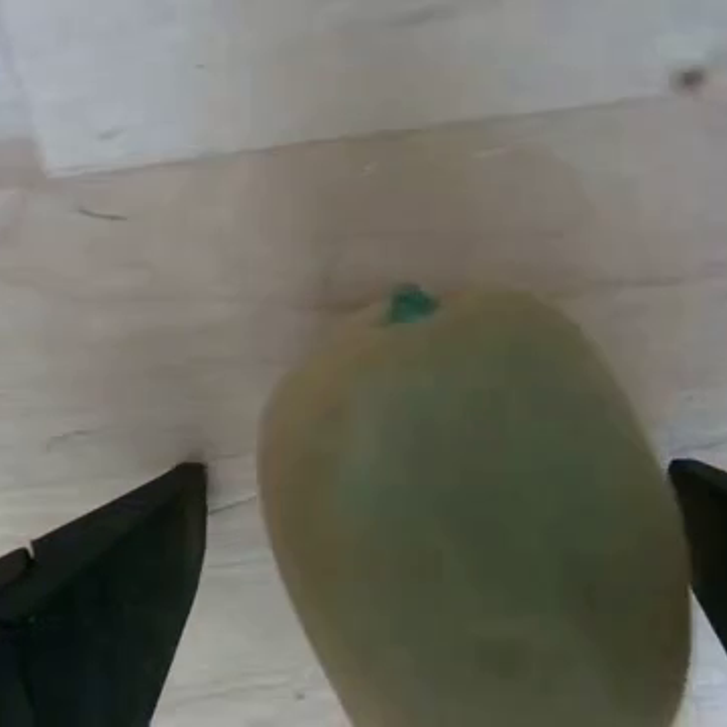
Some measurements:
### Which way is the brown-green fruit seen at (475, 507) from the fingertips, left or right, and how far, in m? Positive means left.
-0.004

